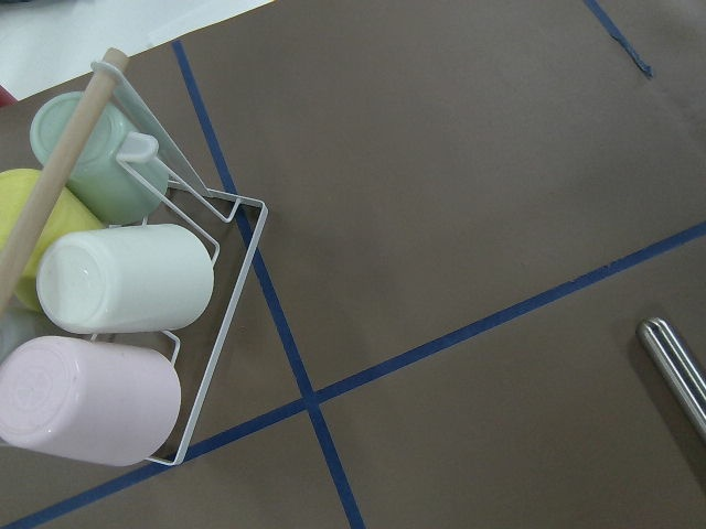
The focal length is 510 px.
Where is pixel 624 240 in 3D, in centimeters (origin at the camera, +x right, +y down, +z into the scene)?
(22.8, -2.2, 43.1)

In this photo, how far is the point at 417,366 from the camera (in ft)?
1.346

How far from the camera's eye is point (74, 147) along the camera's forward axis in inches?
11.91

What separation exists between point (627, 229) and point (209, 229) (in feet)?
1.190

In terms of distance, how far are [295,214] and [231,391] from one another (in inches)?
6.41

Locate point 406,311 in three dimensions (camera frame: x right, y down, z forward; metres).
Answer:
(0.044, 0.036, 0.426)

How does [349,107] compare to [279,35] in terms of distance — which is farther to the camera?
[279,35]

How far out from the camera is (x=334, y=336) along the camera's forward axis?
424mm

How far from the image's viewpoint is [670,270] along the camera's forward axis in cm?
41.9

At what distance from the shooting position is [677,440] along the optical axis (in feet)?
1.240

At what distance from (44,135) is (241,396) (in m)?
0.233

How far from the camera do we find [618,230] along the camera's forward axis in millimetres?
433

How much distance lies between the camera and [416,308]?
42.6 centimetres

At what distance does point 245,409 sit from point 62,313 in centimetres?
16.9

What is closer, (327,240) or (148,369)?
(148,369)

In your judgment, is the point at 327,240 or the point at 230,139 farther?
the point at 230,139

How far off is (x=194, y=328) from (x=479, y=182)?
0.279 meters

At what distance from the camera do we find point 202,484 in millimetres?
395

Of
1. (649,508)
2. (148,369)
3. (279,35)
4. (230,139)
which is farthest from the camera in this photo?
(279,35)

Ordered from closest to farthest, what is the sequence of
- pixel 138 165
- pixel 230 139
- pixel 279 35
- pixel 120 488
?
pixel 138 165 → pixel 120 488 → pixel 230 139 → pixel 279 35

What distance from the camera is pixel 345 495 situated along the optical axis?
1.262 feet

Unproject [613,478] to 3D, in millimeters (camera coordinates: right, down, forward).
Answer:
(190, 155, 374)

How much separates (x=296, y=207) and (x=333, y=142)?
2.91 inches
